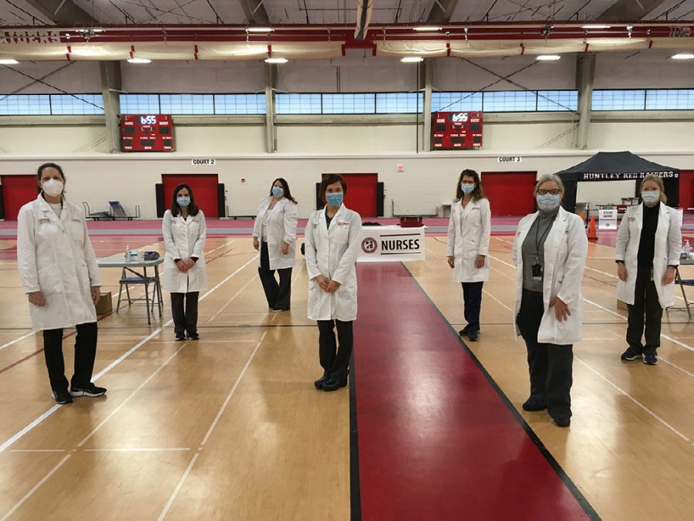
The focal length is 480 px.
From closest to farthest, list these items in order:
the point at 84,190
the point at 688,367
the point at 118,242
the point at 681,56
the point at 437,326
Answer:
1. the point at 688,367
2. the point at 437,326
3. the point at 118,242
4. the point at 681,56
5. the point at 84,190

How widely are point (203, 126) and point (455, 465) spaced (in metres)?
22.0

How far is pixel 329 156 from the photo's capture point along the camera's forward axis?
73.4 ft

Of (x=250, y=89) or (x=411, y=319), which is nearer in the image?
(x=411, y=319)

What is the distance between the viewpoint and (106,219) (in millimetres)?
21984

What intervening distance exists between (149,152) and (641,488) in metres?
23.2

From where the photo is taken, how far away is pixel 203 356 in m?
5.07

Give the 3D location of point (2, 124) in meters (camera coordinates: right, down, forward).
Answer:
(-15.70, -6.19, 21.75)

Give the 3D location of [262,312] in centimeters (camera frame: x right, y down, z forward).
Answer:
(-122, 76, 688)

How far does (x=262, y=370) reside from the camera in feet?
15.1

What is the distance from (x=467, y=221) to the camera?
5359 millimetres

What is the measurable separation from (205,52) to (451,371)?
16418mm

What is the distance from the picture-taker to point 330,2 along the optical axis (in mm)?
18297

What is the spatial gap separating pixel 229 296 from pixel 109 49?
524 inches

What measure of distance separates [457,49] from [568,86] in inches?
314

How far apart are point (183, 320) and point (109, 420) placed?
2.08 metres

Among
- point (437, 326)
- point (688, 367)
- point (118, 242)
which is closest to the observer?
point (688, 367)

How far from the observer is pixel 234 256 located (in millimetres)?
12555

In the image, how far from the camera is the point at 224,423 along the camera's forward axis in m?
3.53

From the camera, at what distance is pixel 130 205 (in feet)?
74.1

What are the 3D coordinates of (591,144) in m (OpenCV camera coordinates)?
(11.41, -5.39, 22.23)

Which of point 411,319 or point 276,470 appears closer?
point 276,470

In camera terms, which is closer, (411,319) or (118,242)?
(411,319)
